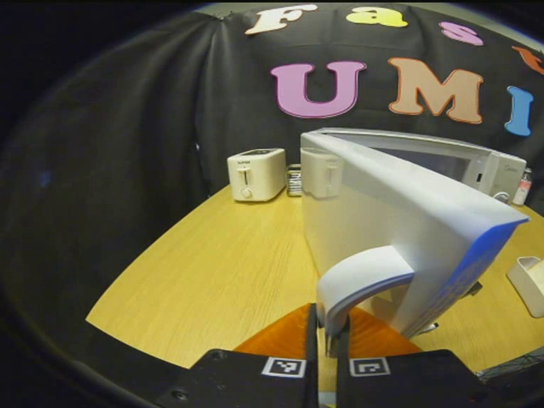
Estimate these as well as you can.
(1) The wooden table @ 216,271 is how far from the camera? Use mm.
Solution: 354 mm
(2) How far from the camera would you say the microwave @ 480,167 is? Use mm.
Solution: 264 mm
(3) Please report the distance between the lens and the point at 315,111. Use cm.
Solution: 68.1 cm
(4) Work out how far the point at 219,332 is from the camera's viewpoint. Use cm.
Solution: 23.4 cm
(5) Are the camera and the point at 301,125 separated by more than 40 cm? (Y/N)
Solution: Y
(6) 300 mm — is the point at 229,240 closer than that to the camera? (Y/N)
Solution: N
